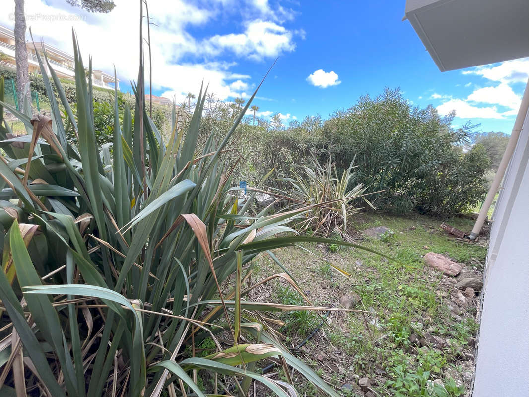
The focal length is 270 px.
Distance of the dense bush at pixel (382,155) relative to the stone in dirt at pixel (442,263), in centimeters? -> Just about 180.6 centimeters.
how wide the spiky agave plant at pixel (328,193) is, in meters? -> About 1.084 meters across.
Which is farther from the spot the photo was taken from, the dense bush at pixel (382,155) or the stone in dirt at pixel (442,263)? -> It would be the dense bush.
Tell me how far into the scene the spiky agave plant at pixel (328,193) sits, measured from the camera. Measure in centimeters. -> It's about 331.7 centimeters away.
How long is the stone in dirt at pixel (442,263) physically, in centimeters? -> About 35.1 centimeters, I think.
